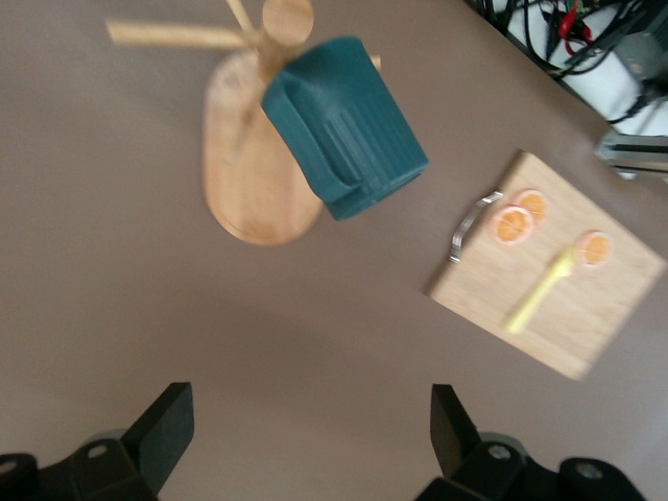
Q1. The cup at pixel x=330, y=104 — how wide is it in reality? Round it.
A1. approximately 7 cm

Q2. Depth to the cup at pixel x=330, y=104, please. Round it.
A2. approximately 23 cm

